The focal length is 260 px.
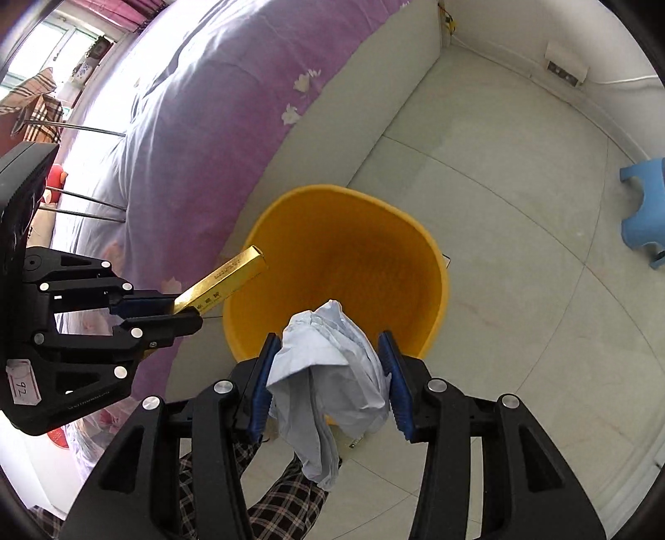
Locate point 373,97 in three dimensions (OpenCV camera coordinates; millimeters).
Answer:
(94, -398, 476)

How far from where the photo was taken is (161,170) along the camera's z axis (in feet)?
0.692

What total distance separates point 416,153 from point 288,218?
0.471 m

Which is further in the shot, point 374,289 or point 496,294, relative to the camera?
point 496,294

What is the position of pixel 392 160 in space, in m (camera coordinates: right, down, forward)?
(0.155, -0.292, 0.604)

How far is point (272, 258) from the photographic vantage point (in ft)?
1.026

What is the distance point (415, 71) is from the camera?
1.733 feet

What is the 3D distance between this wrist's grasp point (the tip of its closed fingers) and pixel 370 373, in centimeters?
4.4

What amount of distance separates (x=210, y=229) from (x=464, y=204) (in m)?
0.540

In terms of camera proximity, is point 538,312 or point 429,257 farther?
point 538,312

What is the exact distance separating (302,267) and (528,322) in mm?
525

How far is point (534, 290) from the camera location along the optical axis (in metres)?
0.464

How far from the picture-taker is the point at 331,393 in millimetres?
83

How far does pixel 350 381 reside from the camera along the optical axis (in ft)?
0.266

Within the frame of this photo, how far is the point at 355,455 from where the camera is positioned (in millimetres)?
564

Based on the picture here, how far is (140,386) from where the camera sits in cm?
29.1

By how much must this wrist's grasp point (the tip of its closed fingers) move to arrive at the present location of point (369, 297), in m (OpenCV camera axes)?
(0.064, 0.005, 0.307)

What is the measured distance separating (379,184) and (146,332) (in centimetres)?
60.4

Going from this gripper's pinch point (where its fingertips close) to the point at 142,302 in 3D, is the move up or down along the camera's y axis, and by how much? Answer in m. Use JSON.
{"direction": "up", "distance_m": 0.019}

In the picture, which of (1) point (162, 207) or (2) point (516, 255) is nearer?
(1) point (162, 207)

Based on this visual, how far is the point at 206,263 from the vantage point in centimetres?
29.4

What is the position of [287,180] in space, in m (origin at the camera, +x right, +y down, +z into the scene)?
(-0.080, -0.167, 0.433)

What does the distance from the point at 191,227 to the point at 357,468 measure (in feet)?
2.313

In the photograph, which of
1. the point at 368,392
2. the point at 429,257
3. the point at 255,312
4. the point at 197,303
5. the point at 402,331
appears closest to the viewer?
the point at 368,392

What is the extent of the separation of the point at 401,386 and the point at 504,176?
65.6 cm

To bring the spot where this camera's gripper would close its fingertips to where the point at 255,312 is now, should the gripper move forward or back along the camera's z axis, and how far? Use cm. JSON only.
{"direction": "forward", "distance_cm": 18.2}

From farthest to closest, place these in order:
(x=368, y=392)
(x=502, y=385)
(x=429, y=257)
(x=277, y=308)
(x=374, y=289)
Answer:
(x=502, y=385)
(x=374, y=289)
(x=277, y=308)
(x=429, y=257)
(x=368, y=392)
